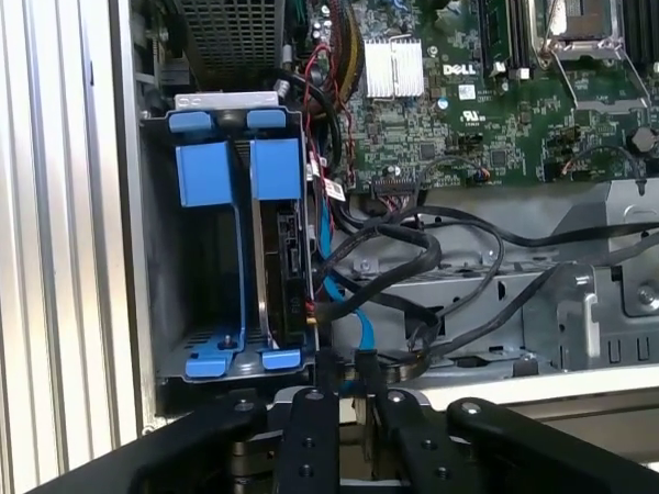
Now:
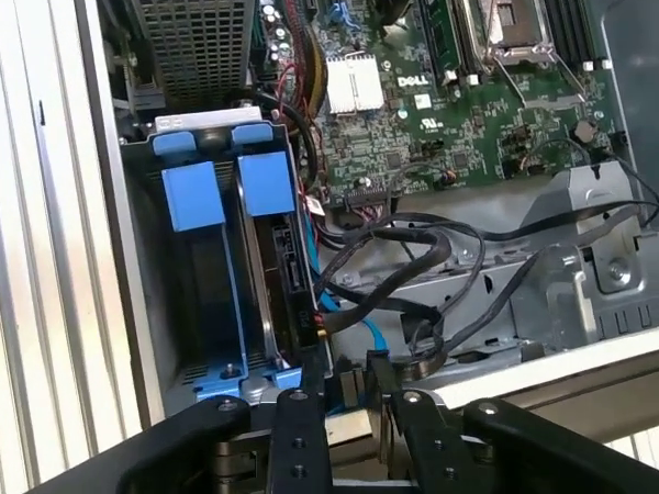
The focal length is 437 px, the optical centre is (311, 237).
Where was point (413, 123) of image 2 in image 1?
[453, 114]
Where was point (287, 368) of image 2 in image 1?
[276, 348]
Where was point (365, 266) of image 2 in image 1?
[385, 254]
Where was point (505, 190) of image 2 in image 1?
[545, 193]
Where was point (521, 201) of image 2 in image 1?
[560, 206]
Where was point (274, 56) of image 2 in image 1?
[315, 34]
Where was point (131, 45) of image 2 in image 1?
[165, 19]
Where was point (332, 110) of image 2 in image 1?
[369, 94]
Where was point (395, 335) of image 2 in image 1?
[397, 329]
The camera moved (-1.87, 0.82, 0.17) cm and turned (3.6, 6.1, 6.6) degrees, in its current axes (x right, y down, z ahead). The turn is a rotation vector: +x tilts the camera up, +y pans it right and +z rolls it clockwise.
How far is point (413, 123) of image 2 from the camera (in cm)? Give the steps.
Match in image 1: (453, 114)
Lens distortion: small
With the camera's turn undone = (453, 114) rotated by (-3.6, -6.1, -6.6) degrees = (389, 134)
Shift in x = 389 - 413 = -24 px
Pixels from centre = 389 - 311 = 78 px
Depth = (focal length · move right - pixels from centre · move ahead) / shift = (437 · (-1.87) - 78 · 0.17) / (-24) = (-817.19 - 13.26) / (-24) = -830.45 / (-24) = 34.6 cm
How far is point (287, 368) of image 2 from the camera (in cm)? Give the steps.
Match in image 1: (276, 348)
Lens distortion: small
With the camera's turn undone = (276, 348) rotated by (-3.6, -6.1, -6.6) degrees = (243, 386)
Shift in x = 243 - 287 = -44 px
Pixels from centre = 243 - 311 = -68 px
Depth = (focal length · move right - pixels from centre · move ahead) / shift = (437 · (-1.87) - (-68) · 0.17) / (-44) = (-817.19 - (-11.56)) / (-44) = -805.63 / (-44) = 18.3 cm
